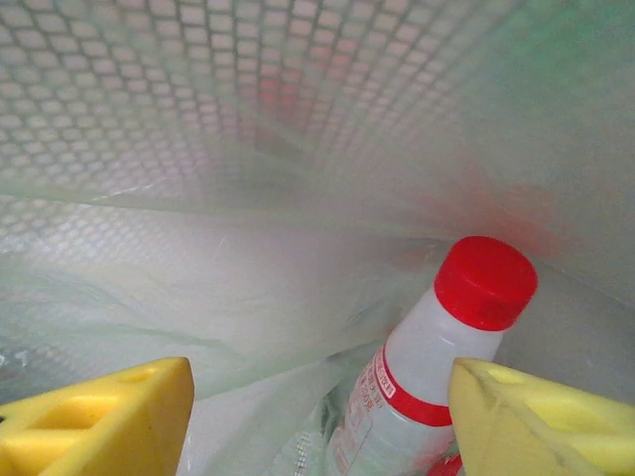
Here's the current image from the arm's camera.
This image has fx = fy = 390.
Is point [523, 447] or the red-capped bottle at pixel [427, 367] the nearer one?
point [523, 447]
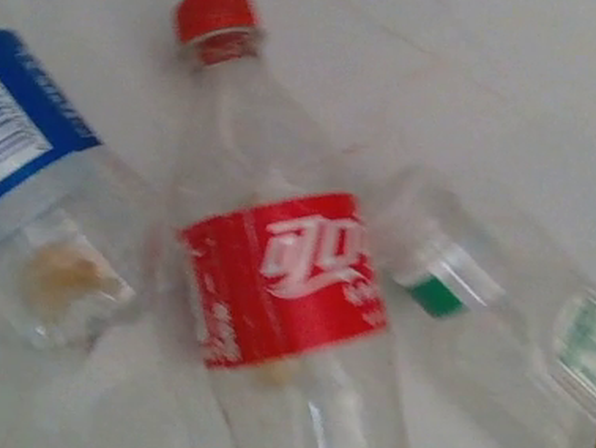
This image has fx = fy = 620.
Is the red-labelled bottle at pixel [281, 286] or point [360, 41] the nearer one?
the red-labelled bottle at pixel [281, 286]
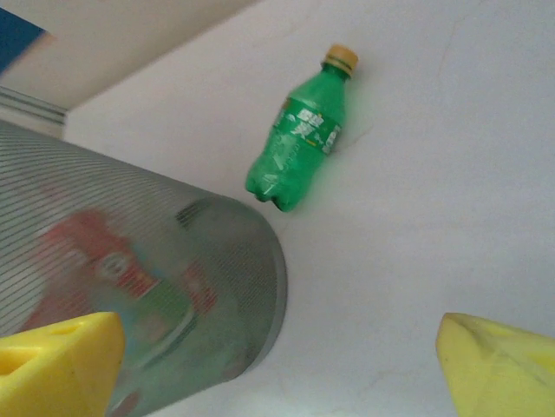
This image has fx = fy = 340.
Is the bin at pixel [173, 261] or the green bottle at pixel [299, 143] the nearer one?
the bin
